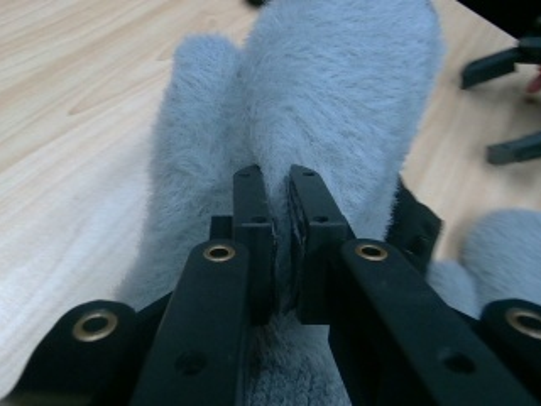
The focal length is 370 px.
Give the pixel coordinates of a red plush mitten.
I don't see any red plush mitten in this image.
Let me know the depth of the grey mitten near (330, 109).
135 millimetres
